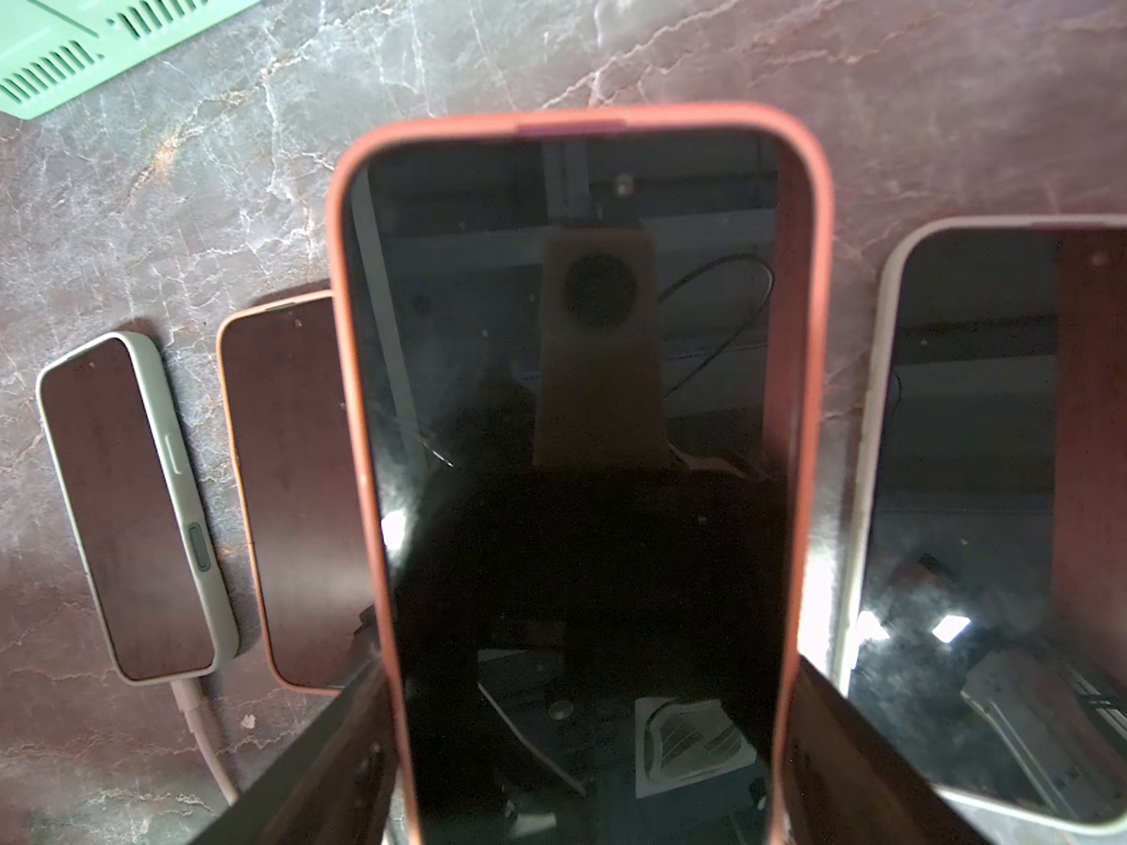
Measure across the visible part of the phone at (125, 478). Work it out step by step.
Actual size ≈ 15.3 cm
Opposite edges: (87, 343), (182, 677)
Size in pixels = √((182 − 87)² + (677 − 343)²) = 347 px
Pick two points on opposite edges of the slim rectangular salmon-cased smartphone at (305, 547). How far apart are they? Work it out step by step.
Actual size ≈ 15.3 cm
Opposite edges: (271, 302), (326, 691)
Size in pixels = √((326 − 271)² + (691 − 302)²) = 393 px
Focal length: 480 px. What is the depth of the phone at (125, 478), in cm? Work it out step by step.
Depth = focal length × actual size / size in pixels = 480 × 15.3 / 347 = 21.2 cm
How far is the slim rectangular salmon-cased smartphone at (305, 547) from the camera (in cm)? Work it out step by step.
Depth = focal length × actual size / size in pixels = 480 × 15.3 / 393 = 18.7 cm
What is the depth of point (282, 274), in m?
0.202
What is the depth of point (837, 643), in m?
0.148
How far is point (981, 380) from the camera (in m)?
0.130
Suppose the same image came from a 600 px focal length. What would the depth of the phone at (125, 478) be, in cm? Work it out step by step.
Depth = focal length × actual size / size in pixels = 600 × 15.3 / 347 = 26.5 cm
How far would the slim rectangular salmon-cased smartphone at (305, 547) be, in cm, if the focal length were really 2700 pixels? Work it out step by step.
Depth = focal length × actual size / size in pixels = 2700 × 15.3 / 393 = 105.1 cm
